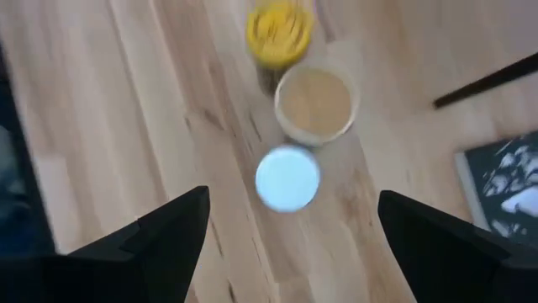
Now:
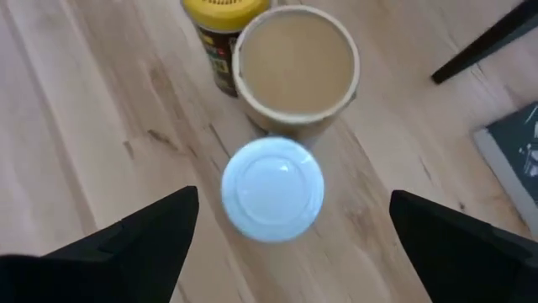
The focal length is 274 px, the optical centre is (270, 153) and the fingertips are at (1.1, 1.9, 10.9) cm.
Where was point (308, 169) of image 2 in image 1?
[310, 173]
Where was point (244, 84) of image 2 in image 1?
[280, 109]
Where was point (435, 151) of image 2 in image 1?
[420, 163]
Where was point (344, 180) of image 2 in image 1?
[343, 174]
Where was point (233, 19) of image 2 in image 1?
[279, 64]
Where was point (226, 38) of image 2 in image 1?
[273, 72]
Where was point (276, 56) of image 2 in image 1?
[303, 97]
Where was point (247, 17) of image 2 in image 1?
[289, 63]
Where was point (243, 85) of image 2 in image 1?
[279, 109]
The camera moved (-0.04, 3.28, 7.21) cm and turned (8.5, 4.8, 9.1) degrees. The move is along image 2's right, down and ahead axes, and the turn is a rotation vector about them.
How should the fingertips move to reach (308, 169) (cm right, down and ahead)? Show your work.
In image 1: (310, 173)
Lens distortion: small
Without the rotation = (310, 173) rotated by (-8.5, -4.8, -9.1) degrees = (293, 209)
Shift in y = 209 - 169 = 40 px
Pixels from centre = 209 - 153 = 56 px
Depth = (focal length * move down - pixels from centre * move ahead) / shift = (274 * 3.28 - 56 * 7.21) / 40 = (898.72 - 403.76) / 40 = 494.96 / 40 = 12.4 cm
Right of the camera = (x - centre x) * depth / focal length = (308 - 270) * 12.4 / 274 = 1.7 cm
Down from the camera = (y - centre y) * depth / focal length = (169 - 153) * 12.4 / 274 = 0.7 cm
From the fingertips = (right, down, depth) - fingertips = (1.7, 0.7, 12.4) - (1.1, 1.9, 10.9) = (0.6, -1.2, 1.5) cm
Between the fingers? no
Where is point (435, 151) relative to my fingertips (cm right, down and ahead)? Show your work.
In image 1: (420, 163)
Lens distortion: small
Without the rotation = (420, 163) rotated by (-8.5, -4.8, -9.1) degrees = (396, 181)
Shift in x = 396 - 435 = -39 px
Pixels from centre = 396 - 270 = 126 px
Depth = (focal length * move right - pixels from centre * move ahead) / shift = (274 * (-0.04) - 126 * 7.21) / (-39) = (-10.96 - 908.46) / (-39) = -919.42 / (-39) = 23.6 cm
Right of the camera ~ 14.4 cm
Down from the camera ~ -0.2 cm
From the fingertips = (right, down, depth) - fingertips = (14.4, -0.2, 23.6) - (1.1, 1.9, 10.9) = (13.3, -2.1, 12.7) cm
Between the fingers? no
